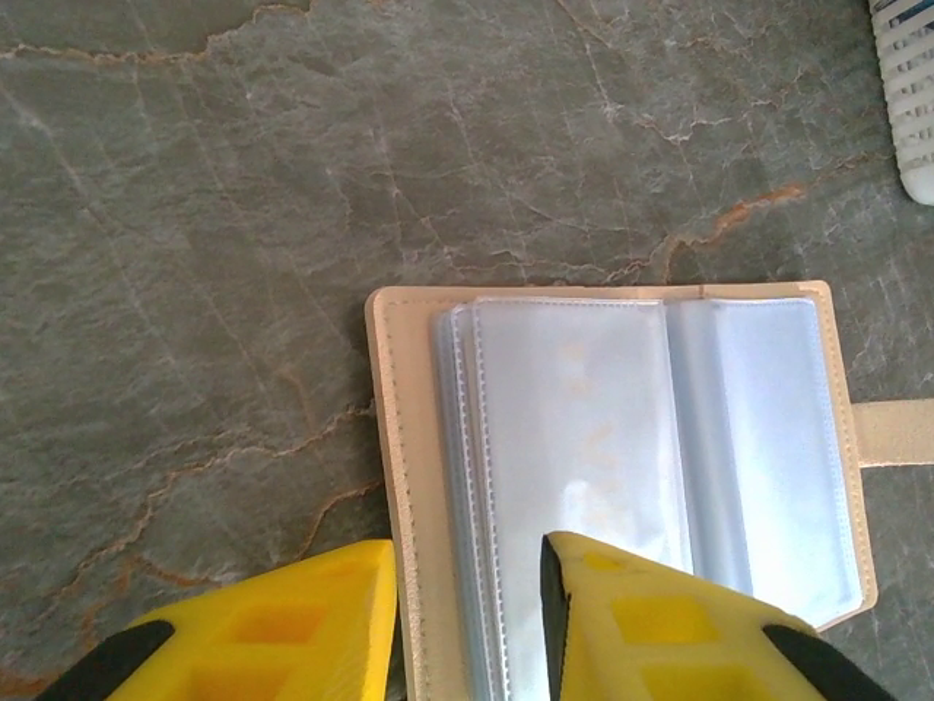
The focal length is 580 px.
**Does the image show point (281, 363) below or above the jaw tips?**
In the image, point (281, 363) is above the jaw tips.

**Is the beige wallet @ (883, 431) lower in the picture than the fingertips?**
No.

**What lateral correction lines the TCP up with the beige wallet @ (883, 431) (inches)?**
Seen from the wrist camera, the beige wallet @ (883, 431) is offset from the fingertips by 5 in to the right.

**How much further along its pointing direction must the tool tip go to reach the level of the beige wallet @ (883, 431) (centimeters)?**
Depth-wise, along the approach, the beige wallet @ (883, 431) lies in front of the fingers by 9 cm.

